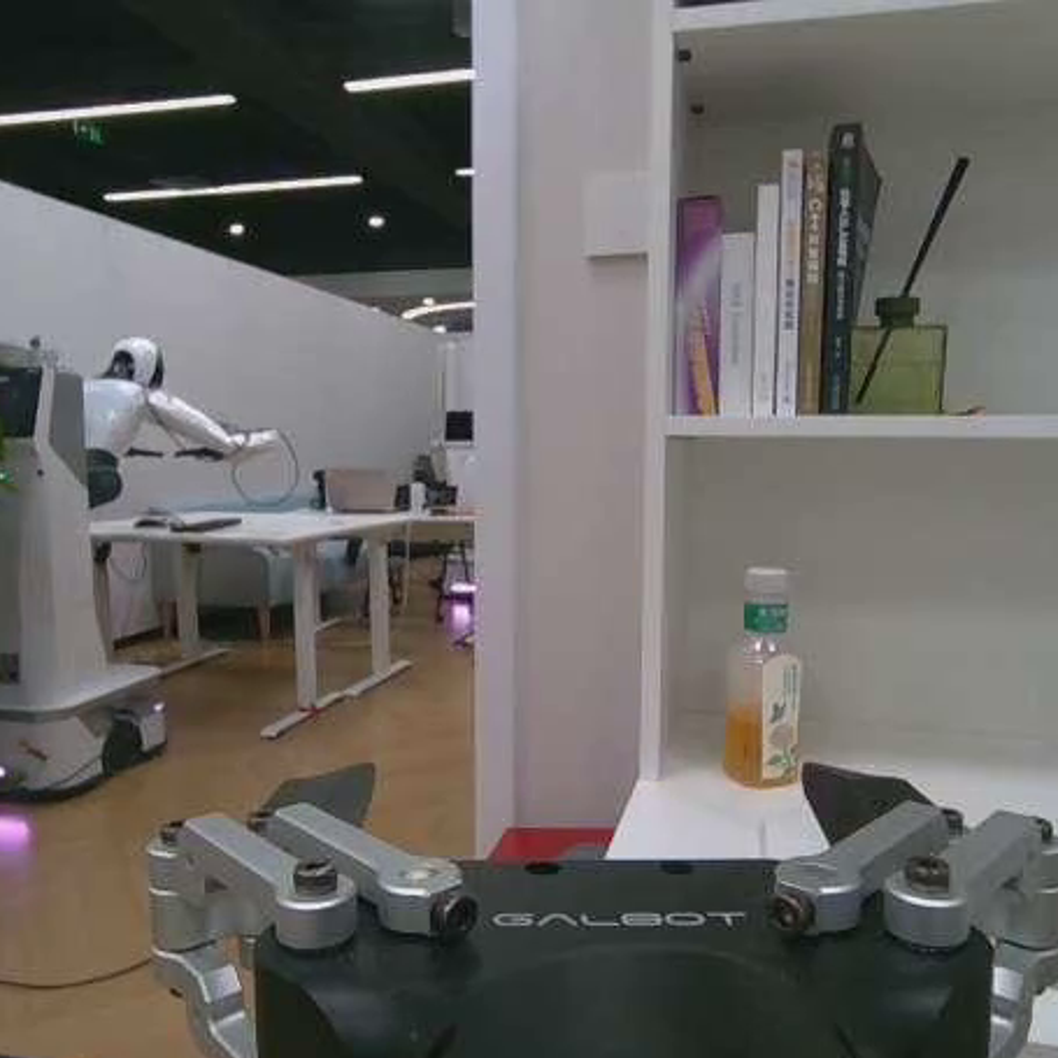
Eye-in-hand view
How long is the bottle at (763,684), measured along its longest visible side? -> 8.1 inches
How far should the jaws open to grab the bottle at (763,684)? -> 2.6 inches
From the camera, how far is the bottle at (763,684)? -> 33.2 inches
